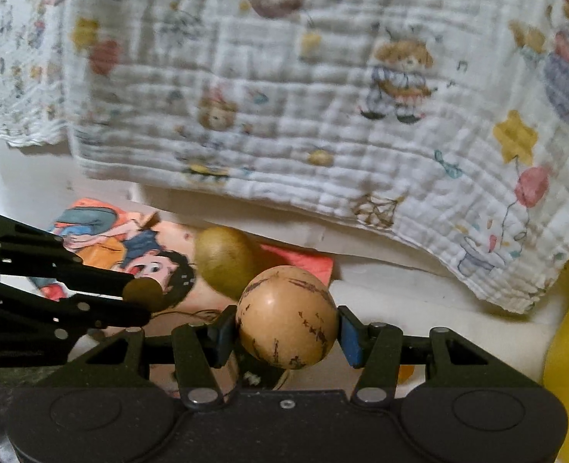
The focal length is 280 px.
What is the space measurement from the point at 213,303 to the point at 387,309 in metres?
0.144

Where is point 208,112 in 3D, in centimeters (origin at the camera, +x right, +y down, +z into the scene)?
(-5.4, -8.4, 18.6)

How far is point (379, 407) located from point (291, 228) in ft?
0.616

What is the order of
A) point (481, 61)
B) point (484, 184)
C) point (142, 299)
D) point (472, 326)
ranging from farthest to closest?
point (472, 326)
point (142, 299)
point (484, 184)
point (481, 61)

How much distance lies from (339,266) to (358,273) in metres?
0.018

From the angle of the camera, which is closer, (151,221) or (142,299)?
(142,299)

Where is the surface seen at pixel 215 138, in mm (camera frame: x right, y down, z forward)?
(-50, -67, 196)

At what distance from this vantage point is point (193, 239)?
0.283 meters

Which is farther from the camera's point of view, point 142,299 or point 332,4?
point 142,299

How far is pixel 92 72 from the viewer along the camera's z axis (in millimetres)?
155

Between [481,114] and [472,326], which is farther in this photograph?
[472,326]

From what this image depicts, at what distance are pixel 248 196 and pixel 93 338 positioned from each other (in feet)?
0.554

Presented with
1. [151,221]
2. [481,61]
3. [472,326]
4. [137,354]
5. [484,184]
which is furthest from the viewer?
[151,221]

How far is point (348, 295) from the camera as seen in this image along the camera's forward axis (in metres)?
0.236

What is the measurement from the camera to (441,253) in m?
0.173

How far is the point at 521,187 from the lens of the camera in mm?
125

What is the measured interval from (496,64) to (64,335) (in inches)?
10.23

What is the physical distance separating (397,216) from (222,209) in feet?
0.473

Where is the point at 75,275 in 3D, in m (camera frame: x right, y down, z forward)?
(-0.136, 0.027, 0.149)

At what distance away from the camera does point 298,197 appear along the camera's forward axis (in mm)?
200

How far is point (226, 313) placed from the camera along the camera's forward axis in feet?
0.407

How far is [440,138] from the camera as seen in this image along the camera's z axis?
0.472 feet

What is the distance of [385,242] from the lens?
212 millimetres
